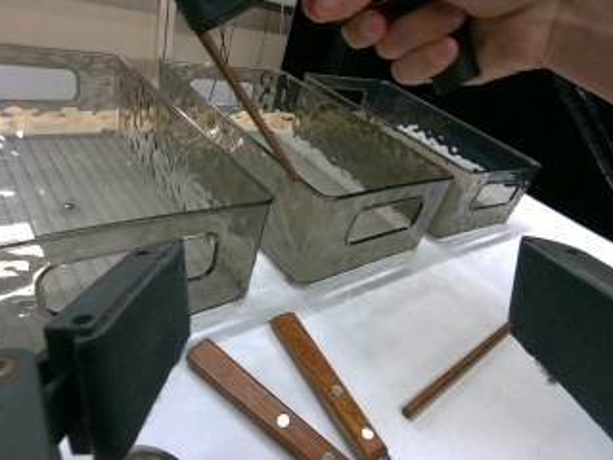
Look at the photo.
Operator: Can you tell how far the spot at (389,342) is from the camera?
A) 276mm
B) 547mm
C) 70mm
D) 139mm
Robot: A)
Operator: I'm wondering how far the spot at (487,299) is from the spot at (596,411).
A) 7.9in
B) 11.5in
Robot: B)
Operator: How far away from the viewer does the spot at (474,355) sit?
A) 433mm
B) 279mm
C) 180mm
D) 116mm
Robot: B)
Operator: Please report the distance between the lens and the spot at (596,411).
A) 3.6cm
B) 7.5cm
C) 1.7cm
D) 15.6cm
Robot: B)
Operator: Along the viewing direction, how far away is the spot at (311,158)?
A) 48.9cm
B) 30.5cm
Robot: A)
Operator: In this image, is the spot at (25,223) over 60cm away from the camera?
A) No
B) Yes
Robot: A)
